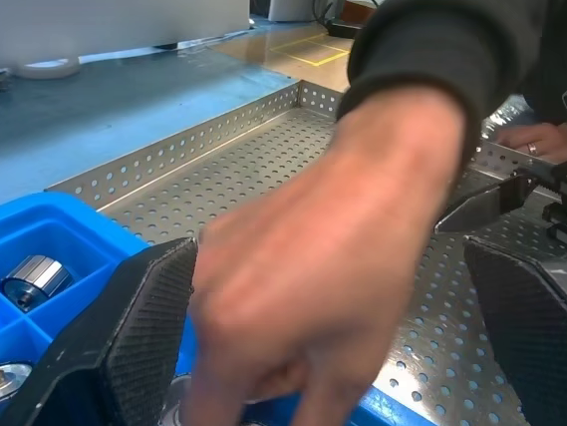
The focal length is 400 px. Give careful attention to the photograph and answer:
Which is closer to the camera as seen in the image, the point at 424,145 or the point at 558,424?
the point at 558,424

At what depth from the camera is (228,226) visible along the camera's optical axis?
0.523 ft

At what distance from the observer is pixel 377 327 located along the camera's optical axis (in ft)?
0.445

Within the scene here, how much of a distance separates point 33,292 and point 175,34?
0.614m

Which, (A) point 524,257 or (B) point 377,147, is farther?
(B) point 377,147

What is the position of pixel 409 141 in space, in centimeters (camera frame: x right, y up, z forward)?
(4.8, 2.8, 15.0)

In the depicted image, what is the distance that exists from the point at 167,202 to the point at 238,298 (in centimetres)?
24.9

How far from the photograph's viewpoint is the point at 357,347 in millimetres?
135

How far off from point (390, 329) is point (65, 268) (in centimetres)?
19.6

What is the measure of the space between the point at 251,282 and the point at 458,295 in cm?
23.0

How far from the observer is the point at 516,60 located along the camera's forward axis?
0.183m

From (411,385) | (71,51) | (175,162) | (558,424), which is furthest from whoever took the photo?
(71,51)

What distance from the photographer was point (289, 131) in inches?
20.16

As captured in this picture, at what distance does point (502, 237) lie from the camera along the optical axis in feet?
1.205

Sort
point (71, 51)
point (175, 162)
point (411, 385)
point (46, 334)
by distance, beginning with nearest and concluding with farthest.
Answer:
point (46, 334) → point (411, 385) → point (175, 162) → point (71, 51)

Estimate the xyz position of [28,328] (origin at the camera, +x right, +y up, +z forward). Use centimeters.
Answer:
(-12.9, -5.9, 19.8)

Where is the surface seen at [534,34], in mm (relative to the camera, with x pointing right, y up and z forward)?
(130, 92, 198)

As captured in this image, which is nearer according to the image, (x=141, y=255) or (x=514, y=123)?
(x=141, y=255)

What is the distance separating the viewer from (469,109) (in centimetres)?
16.5

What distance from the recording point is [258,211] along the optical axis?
0.156 meters

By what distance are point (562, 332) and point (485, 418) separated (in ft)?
0.647

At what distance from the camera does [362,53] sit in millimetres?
206

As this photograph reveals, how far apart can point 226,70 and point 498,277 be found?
25.62 inches
